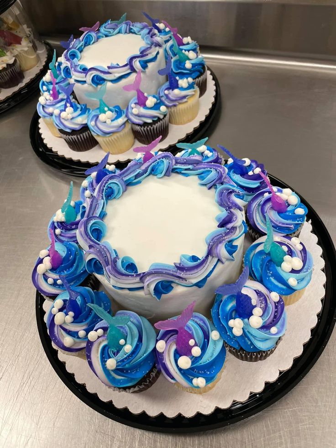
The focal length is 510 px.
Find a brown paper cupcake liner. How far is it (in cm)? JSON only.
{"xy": [251, 354], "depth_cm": 54.2}
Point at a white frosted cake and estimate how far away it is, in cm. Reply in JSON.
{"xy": [165, 232], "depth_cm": 54.6}
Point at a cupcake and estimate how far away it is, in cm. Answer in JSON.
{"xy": [249, 318], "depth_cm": 52.9}
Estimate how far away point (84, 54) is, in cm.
81.5
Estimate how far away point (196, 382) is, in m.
0.507
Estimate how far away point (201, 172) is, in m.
0.597
